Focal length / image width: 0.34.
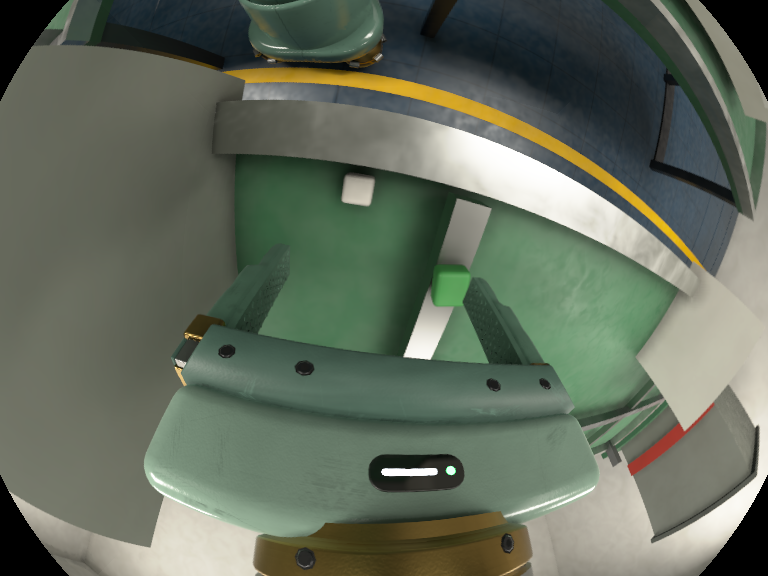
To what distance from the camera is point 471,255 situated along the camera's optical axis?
9.60 inches

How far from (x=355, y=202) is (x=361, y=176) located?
0.027 metres

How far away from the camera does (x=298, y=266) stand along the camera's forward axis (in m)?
0.301

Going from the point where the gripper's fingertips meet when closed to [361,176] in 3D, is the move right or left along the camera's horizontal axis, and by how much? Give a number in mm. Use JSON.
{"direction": "left", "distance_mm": 20}

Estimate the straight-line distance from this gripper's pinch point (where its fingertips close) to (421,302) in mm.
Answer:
136

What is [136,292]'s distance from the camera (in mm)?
121

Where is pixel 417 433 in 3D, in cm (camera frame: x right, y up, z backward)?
(0.7, -3.1, -4.8)

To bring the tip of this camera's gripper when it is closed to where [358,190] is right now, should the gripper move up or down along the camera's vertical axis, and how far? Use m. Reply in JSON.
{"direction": "up", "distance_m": 0.087}

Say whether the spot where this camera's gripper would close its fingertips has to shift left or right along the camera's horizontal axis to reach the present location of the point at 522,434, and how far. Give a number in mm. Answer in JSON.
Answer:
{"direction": "right", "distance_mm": 35}

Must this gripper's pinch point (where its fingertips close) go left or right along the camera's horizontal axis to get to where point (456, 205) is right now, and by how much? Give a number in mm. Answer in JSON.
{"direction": "right", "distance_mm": 66}

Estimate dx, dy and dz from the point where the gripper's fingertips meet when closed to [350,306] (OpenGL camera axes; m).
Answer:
(-0.043, -0.032, -0.182)

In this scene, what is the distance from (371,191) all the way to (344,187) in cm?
2.7

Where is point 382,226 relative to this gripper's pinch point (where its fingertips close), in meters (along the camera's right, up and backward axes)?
(0.000, 0.060, -0.125)

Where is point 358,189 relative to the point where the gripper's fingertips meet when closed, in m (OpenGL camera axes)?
(-0.024, 0.088, -0.084)

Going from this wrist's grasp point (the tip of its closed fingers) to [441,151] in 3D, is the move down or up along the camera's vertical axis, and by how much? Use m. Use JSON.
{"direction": "up", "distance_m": 0.106}

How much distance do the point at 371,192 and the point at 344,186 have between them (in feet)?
0.089

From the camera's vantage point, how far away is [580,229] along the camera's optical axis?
227 mm

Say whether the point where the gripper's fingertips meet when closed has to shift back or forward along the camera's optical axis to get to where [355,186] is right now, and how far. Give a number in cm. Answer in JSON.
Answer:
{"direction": "forward", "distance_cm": 8.2}

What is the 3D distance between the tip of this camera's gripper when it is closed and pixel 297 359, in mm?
99

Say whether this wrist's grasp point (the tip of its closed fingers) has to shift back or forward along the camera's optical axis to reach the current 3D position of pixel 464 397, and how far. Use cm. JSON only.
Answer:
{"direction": "back", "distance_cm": 9.4}
